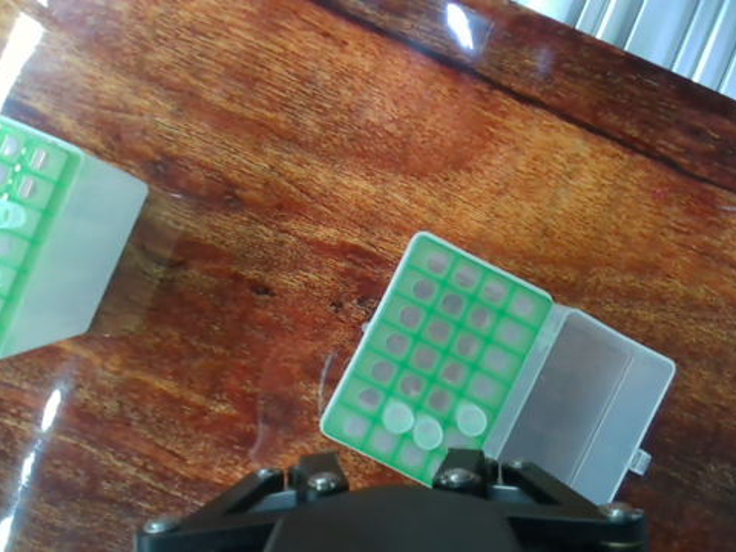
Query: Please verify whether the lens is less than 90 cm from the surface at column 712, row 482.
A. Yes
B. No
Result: A
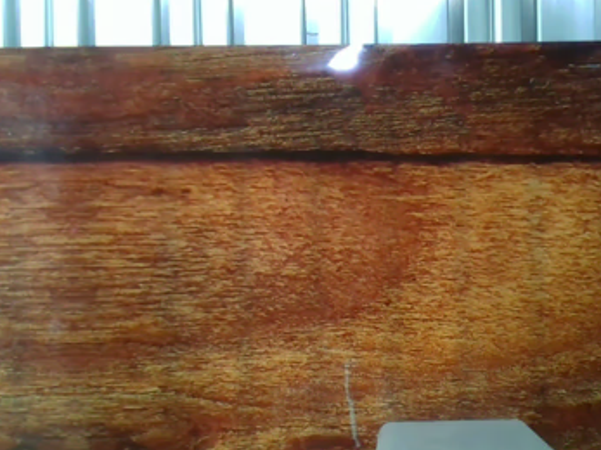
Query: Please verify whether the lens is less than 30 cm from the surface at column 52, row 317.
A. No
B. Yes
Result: A
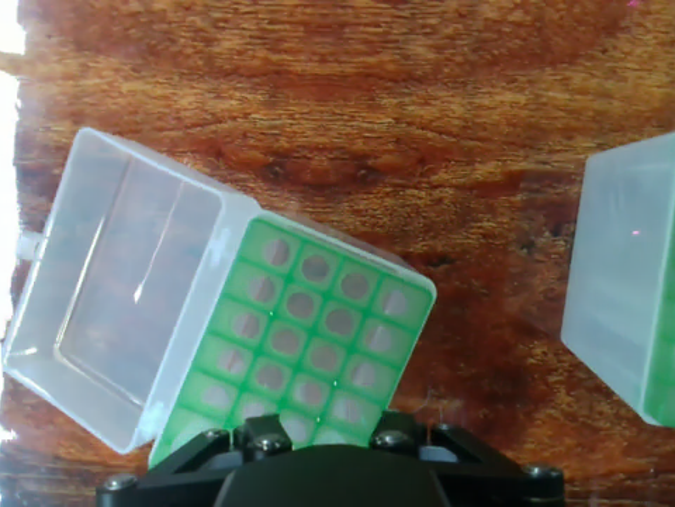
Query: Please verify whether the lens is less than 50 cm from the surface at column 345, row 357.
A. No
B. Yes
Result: B
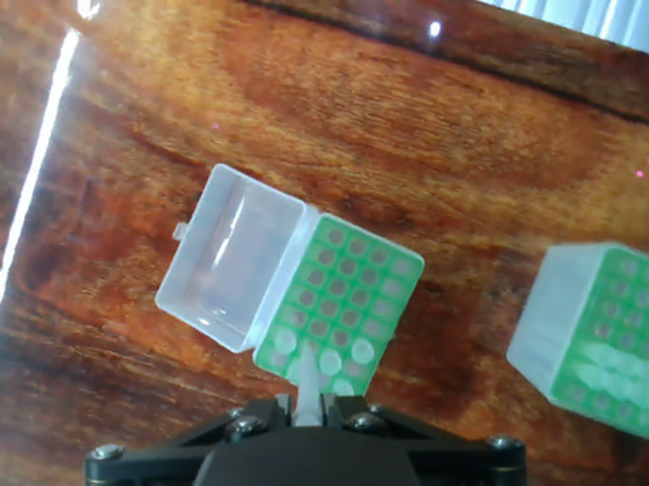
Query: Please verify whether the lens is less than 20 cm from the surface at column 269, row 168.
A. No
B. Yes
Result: A
